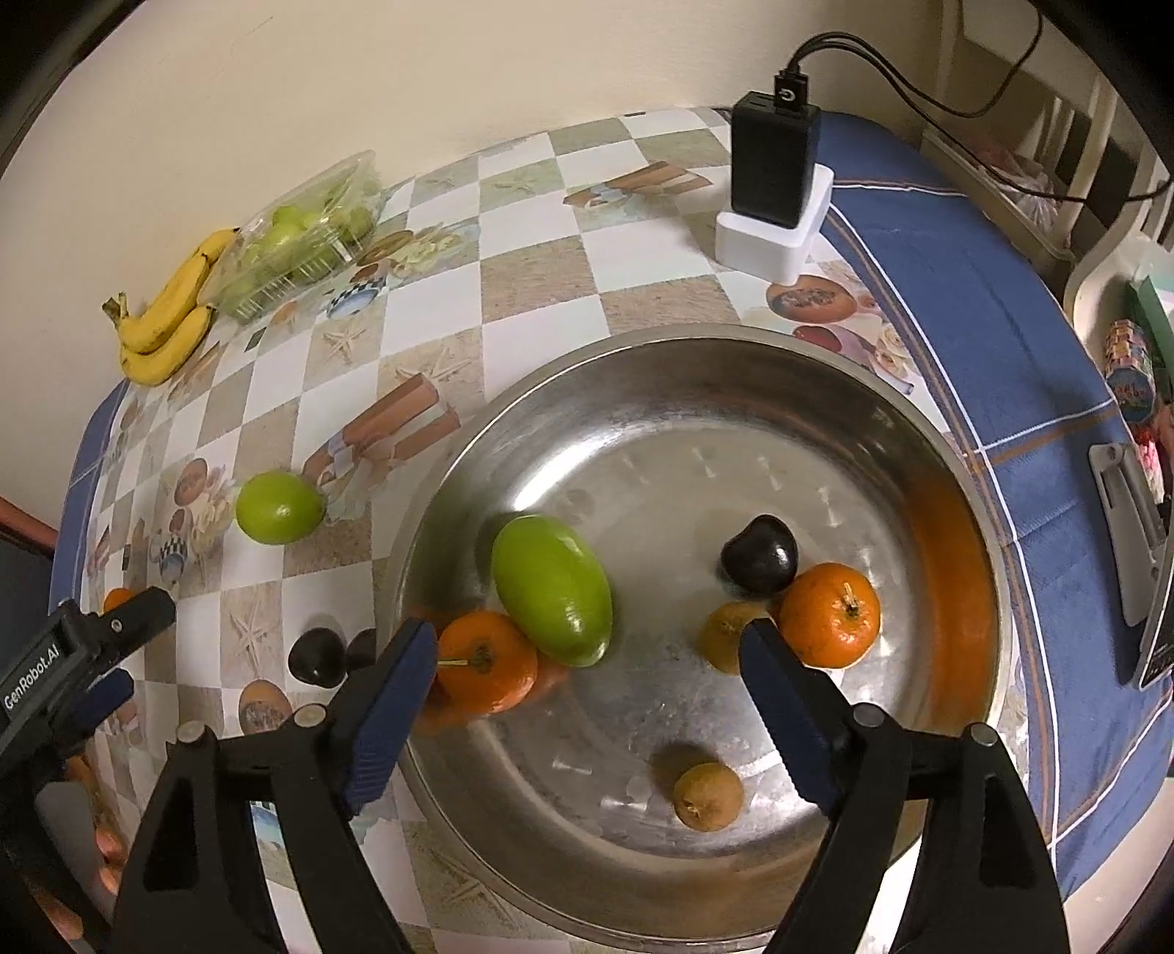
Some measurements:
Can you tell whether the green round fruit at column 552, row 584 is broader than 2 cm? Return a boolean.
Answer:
True
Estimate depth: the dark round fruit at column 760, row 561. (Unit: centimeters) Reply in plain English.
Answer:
Measured from the camera, the dark round fruit at column 760, row 561 is 14 cm away.
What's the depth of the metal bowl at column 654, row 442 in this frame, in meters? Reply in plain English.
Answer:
The range from the camera to the metal bowl at column 654, row 442 is 0.18 m.
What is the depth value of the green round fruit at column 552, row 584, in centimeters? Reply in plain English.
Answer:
Along the camera's viewing axis, the green round fruit at column 552, row 584 is 14 cm out.
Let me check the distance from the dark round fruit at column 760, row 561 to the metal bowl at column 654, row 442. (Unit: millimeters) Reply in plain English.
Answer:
A string stretched from the dark round fruit at column 760, row 561 to the metal bowl at column 654, row 442 would measure 69 mm.
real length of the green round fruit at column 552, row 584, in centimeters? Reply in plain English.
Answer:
A ruler laid along the green round fruit at column 552, row 584 would read about 5 cm.
